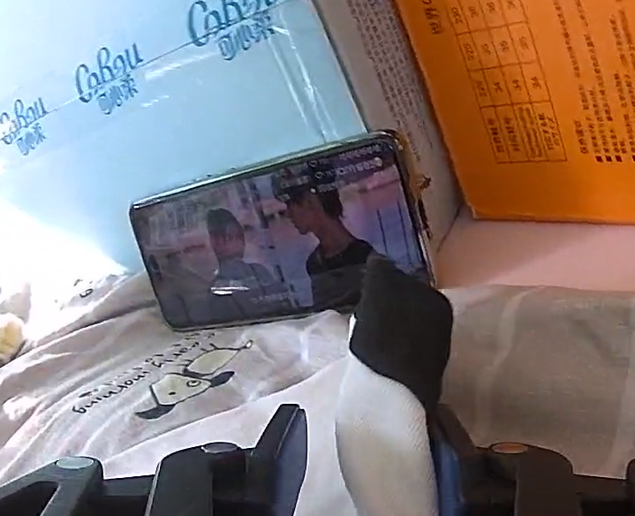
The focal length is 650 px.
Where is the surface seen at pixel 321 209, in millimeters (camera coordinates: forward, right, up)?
(288, 1, 21)

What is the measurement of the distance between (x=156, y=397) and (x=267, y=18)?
0.165 meters

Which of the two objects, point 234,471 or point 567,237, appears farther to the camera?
point 567,237

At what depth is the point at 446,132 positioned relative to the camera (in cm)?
31.2

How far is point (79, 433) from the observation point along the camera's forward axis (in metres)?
0.264

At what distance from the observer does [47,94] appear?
0.345 meters

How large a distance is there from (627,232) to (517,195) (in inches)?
2.31

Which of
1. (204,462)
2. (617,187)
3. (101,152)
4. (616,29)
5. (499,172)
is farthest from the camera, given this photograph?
(101,152)

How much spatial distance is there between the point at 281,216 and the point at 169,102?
80 mm

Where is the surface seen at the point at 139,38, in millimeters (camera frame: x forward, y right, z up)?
(297, -86, 105)

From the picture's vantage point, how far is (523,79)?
0.265 metres

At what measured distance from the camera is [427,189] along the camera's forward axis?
12.00 inches

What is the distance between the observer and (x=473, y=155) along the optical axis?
0.307m

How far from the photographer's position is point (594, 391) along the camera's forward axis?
0.173 meters

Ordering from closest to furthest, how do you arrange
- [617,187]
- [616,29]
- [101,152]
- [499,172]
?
[616,29], [617,187], [499,172], [101,152]

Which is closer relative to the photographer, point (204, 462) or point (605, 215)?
point (204, 462)

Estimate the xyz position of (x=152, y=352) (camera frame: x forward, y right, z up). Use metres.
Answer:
(0.332, -0.086, -0.049)

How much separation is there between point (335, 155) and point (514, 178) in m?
0.087

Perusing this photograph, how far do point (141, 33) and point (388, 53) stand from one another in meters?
0.117

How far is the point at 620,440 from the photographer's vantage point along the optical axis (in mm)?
161

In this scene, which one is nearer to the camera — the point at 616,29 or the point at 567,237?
the point at 616,29

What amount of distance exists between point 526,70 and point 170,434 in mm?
205

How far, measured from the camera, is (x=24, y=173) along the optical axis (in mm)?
389
